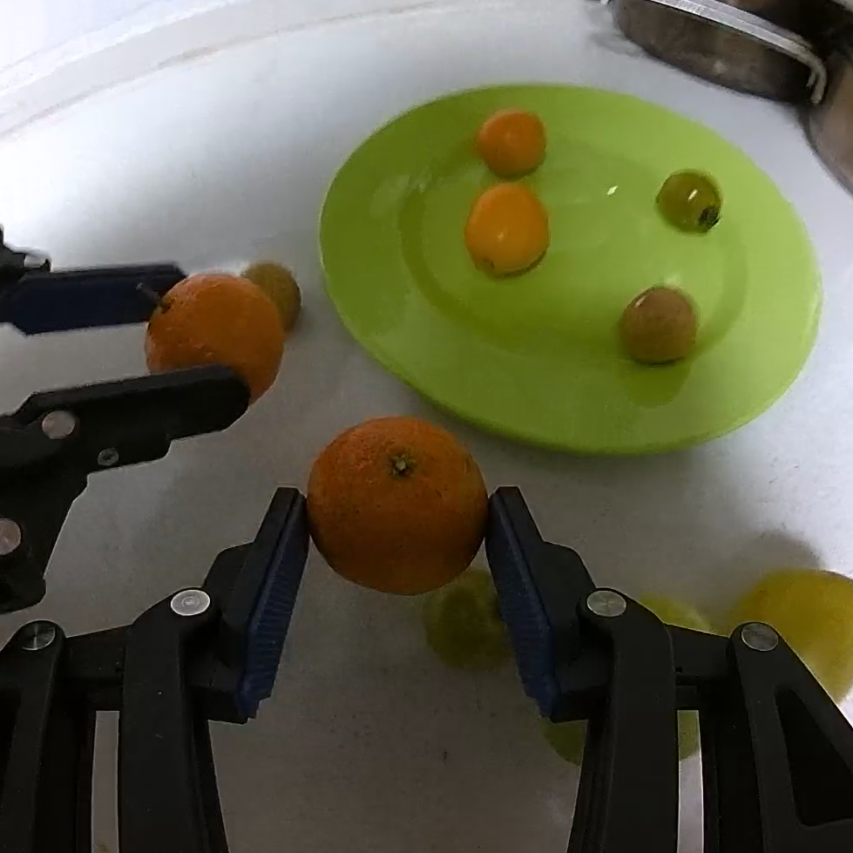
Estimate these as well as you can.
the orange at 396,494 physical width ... 38 mm.
